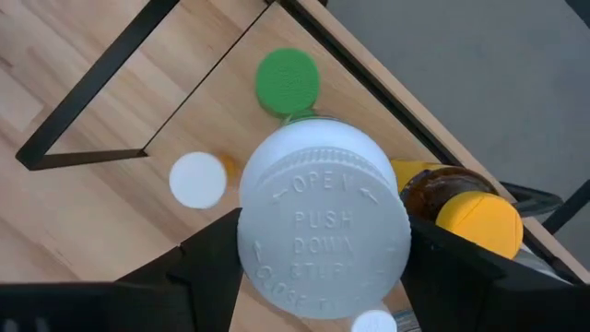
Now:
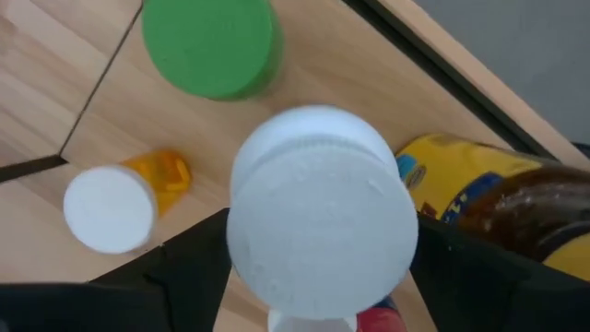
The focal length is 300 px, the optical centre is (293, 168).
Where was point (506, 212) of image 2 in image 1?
[430, 188]
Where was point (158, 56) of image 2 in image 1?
[260, 92]
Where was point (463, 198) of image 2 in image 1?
[411, 182]
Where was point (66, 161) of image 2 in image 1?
[147, 155]
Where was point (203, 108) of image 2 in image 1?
[250, 127]
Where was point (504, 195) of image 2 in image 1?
[430, 180]
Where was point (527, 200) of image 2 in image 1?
[442, 182]
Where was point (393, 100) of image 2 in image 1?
[376, 133]
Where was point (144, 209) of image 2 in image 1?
[221, 181]
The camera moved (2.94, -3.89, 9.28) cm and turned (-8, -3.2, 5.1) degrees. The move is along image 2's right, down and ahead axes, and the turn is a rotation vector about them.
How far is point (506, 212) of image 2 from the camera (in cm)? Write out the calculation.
In image 1: (430, 188)
Lens distortion: small
Without the rotation = (430, 188) rotated by (8, 3.2, -5.1) degrees = (451, 133)
Disparity in y = 133 − 212 = -79 px
Pixels from centre = 133 − 168 = -35 px
Depth = (focal length × move down − pixels from centre × move ahead) ÷ disparity = (300 × (-3.89) − (-35) × 9.28) ÷ (-79) = (-1167 − (-324.8)) ÷ (-79) = -842.2 ÷ (-79) = 10.7 cm
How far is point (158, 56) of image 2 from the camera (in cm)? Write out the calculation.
In image 1: (260, 92)
Lens distortion: small
Without the rotation = (260, 92) rotated by (8, 3.2, -5.1) degrees = (267, 49)
Disparity in x = 267 − 158 = 109 px
Pixels from centre = 267 − 293 = -26 px
Depth = (focal length × move right − pixels from centre × move ahead) ÷ disparity = (300 × 2.94 − (-26) × 9.28) ÷ 109 = (882 − (-241.28)) ÷ 109 = 1123.28 ÷ 109 = 10.3 cm
